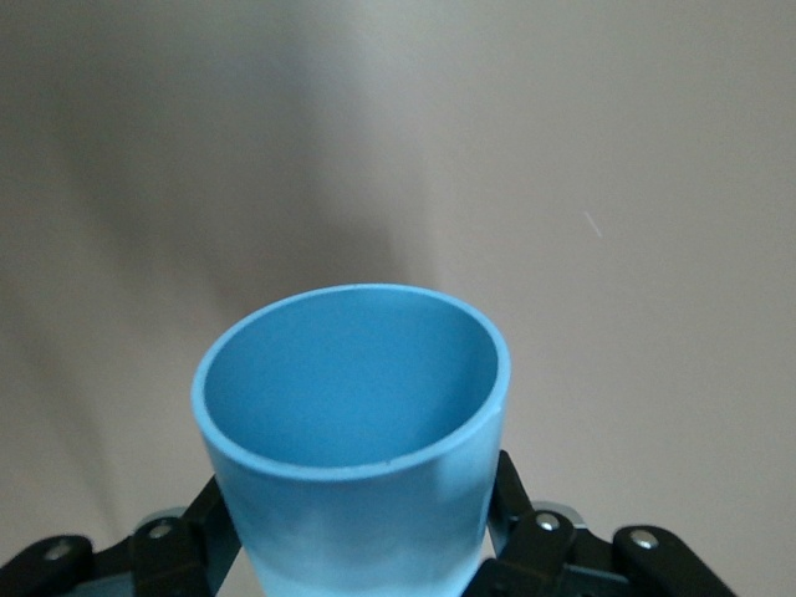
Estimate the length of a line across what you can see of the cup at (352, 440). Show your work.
Physical size ≈ 6.7 cm
Edges: (204, 440), (499, 440)
Size in pixels = 499 - 204 = 295 px
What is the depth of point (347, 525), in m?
0.102
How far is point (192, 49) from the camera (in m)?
0.208
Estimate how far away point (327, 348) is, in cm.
16.0
